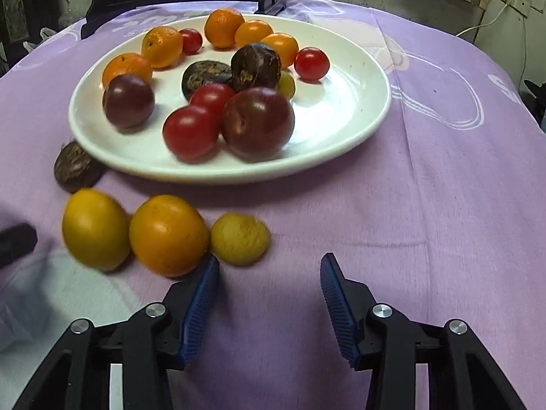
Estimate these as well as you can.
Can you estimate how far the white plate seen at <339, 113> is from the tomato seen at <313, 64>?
5.2 centimeters
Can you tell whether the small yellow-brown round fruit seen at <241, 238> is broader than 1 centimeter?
yes
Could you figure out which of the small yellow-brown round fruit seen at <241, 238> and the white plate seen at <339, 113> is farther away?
the white plate
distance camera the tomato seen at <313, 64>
20.2 centimeters
